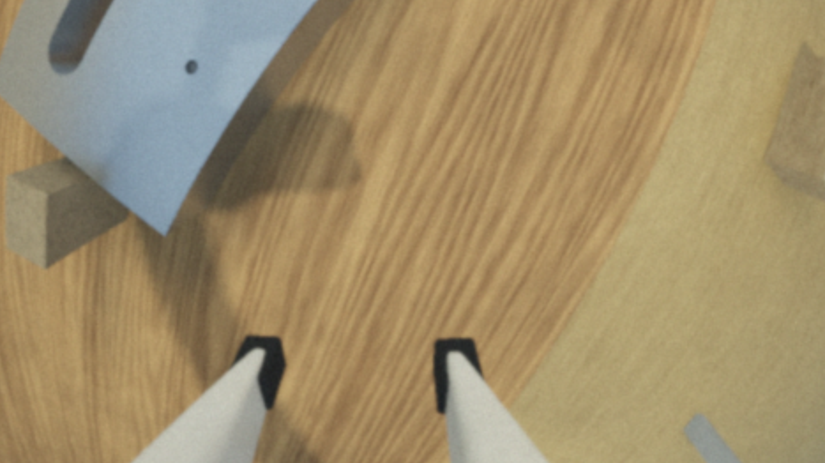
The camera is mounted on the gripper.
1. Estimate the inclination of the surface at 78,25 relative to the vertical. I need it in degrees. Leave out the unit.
0
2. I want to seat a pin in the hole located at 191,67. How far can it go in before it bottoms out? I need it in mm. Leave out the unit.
5
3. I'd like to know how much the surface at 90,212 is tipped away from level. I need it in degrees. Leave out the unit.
90
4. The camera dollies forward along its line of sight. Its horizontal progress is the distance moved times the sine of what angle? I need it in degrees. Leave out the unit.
19
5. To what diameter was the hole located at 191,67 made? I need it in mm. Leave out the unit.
6
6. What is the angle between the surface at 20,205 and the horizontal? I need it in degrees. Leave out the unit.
0
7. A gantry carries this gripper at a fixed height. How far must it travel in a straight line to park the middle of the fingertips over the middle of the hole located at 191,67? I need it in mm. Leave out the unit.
108
